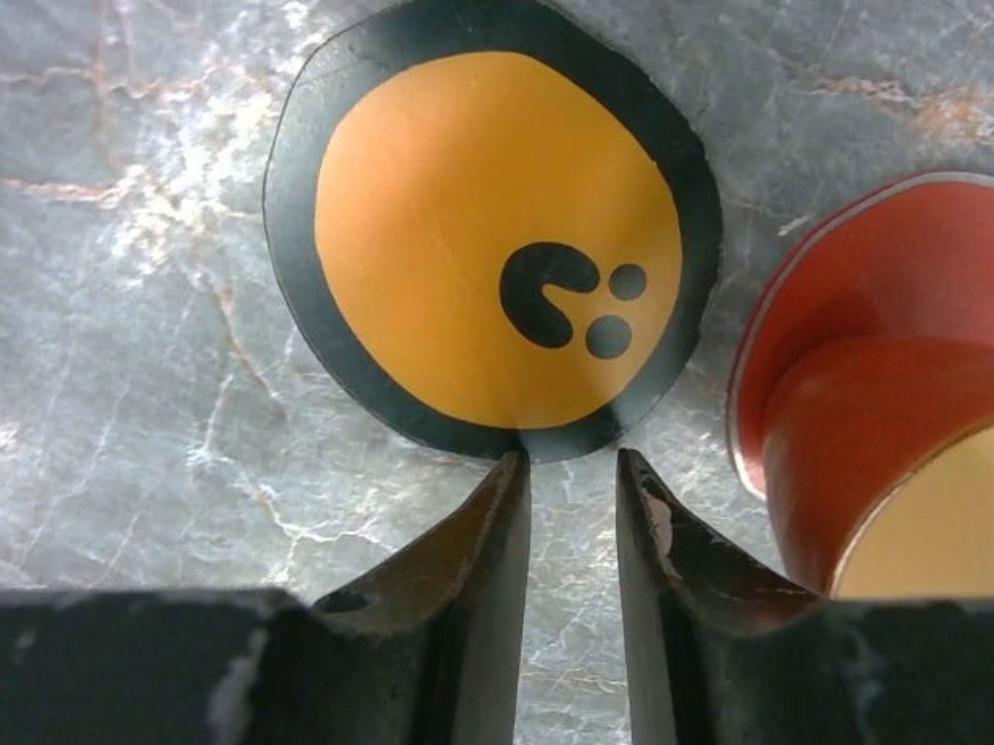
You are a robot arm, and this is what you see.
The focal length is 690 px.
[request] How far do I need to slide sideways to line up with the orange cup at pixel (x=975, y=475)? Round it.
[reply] I'd say 0.06 metres to the right.
